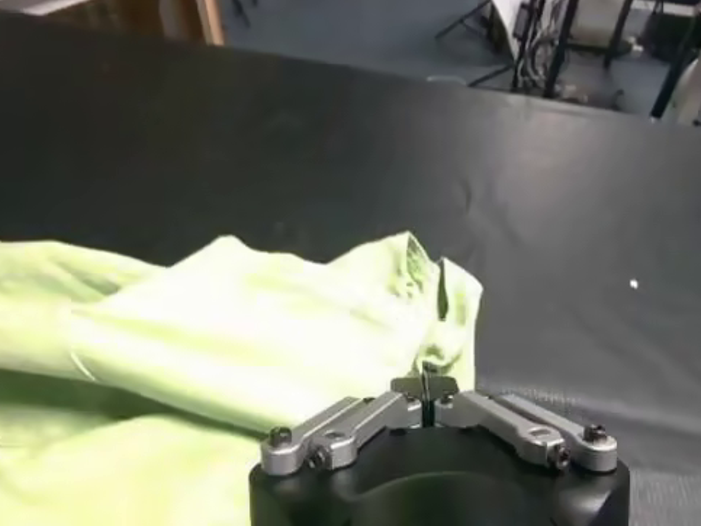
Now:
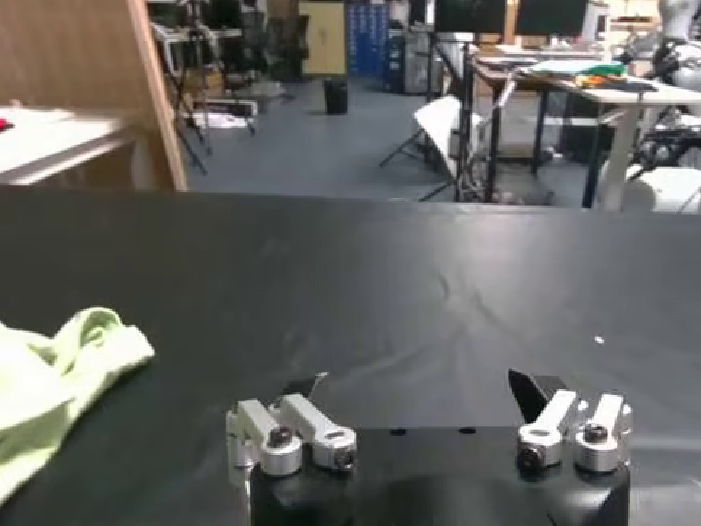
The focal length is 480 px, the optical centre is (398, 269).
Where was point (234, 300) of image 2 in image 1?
[228, 178]
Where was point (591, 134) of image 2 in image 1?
[684, 26]
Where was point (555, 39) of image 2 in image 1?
out of view
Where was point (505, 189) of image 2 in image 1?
[570, 82]
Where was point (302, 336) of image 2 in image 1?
[295, 231]
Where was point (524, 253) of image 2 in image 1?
[569, 165]
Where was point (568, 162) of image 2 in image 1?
[648, 57]
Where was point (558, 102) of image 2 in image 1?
out of view
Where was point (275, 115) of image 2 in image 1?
out of view
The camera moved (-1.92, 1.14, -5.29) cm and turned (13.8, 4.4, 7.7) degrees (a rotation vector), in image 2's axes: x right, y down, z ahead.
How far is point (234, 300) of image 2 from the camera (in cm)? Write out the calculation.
Match in image 1: (228, 178)
Lens distortion: small
With the camera's turn undone = (228, 178) rotated by (-13.8, -4.4, -7.7) degrees = (184, 320)
Disparity in x = 184 - 234 = -50 px
Pixels from centre = 184 - 398 = -214 px
Depth = (focal length * move right - pixels from centre * move ahead) / disparity = (480 * (-1.92) - (-214) * (-5.29)) / (-50) = (-921.6 - 1132.06) / (-50) = -2053.66 / (-50) = 41.1 cm
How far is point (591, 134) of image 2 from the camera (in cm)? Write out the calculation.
Match in image 1: (684, 26)
Lens distortion: small
With the camera's turn undone = (684, 26) rotated by (-13.8, -4.4, -7.7) degrees = (590, 135)
Disparity in x = 590 - 591 = -1 px, too small to triangulate
Estimated depth ≈ 367.0 cm
